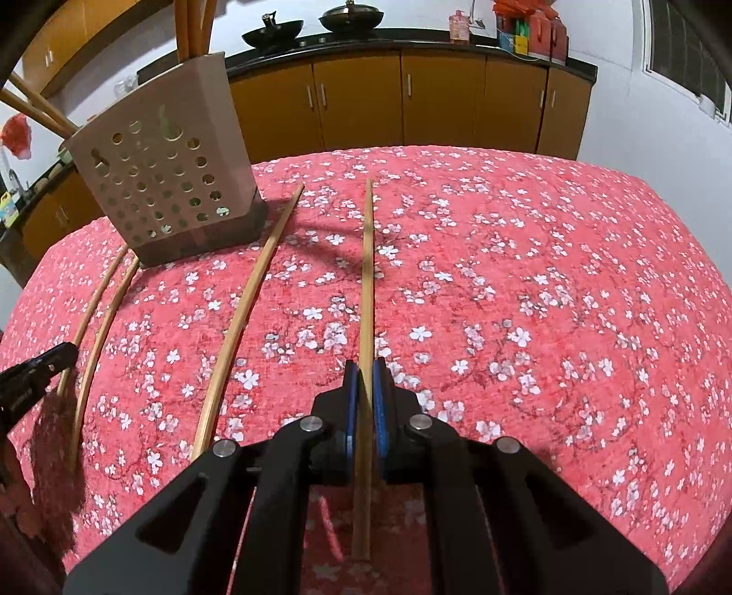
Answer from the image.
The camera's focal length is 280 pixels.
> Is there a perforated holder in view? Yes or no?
Yes
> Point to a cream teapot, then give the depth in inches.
There isn't a cream teapot in this view.
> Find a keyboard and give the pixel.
I don't see any keyboard in this image.
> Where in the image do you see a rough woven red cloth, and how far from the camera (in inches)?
(525, 298), 6.1 inches
